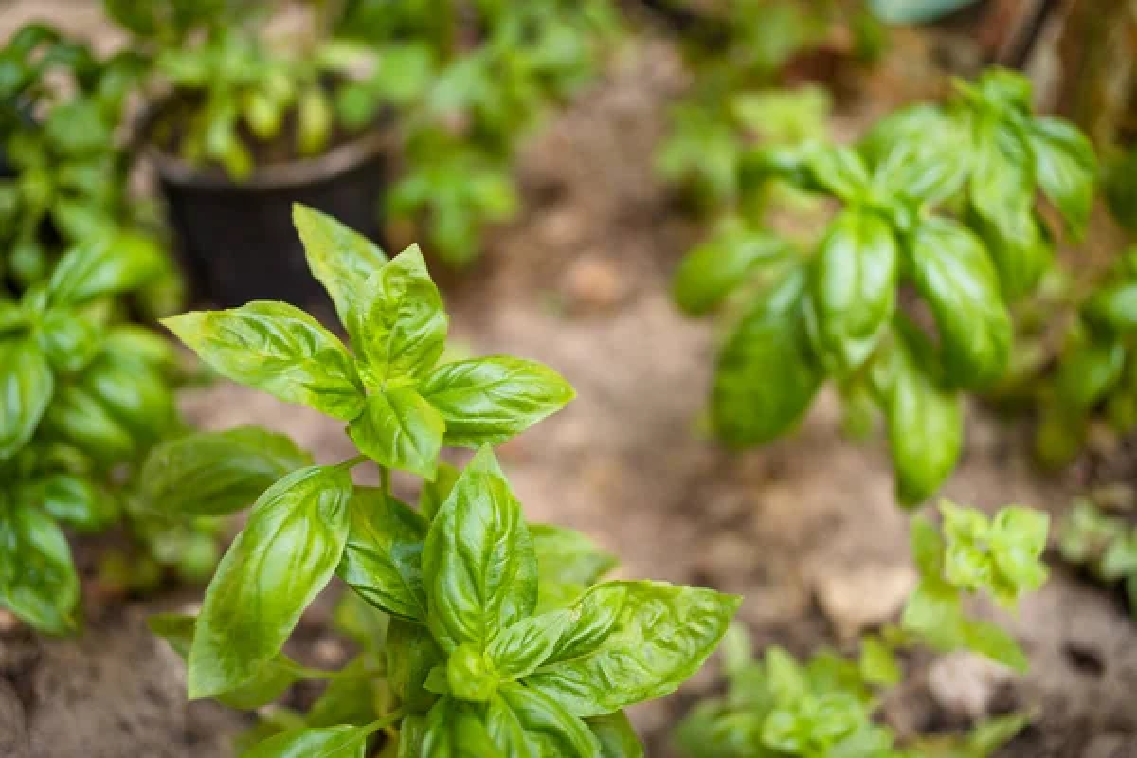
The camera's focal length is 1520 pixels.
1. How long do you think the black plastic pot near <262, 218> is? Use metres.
0.12 metres
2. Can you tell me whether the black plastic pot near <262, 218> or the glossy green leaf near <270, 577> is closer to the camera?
the glossy green leaf
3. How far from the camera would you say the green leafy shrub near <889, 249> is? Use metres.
0.58 metres
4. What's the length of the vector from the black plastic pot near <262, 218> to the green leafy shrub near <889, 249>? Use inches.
15 inches
